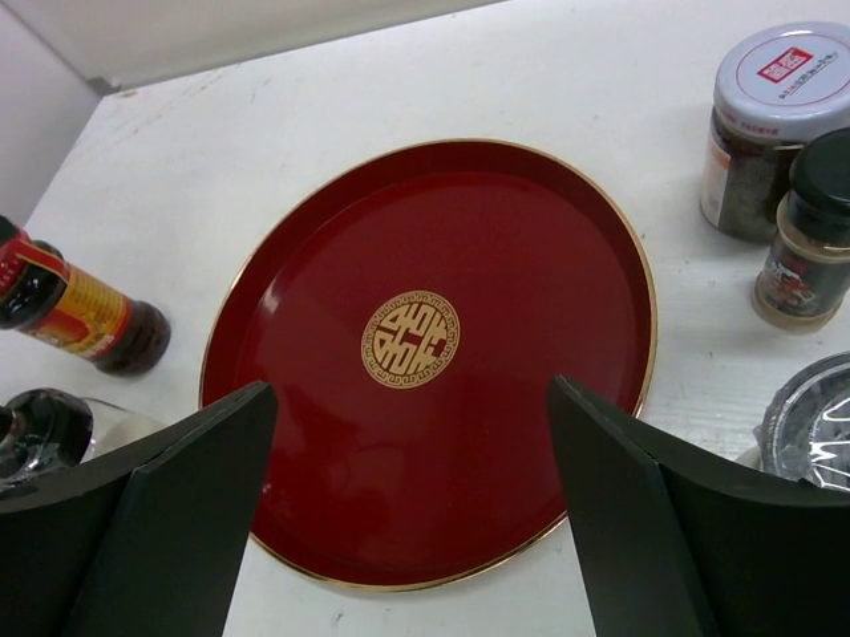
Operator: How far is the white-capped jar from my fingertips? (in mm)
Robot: 220 millimetres
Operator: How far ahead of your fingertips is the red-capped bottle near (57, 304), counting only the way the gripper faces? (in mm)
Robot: 157 millimetres
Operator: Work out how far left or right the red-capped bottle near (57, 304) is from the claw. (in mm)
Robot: Left by 246 millimetres
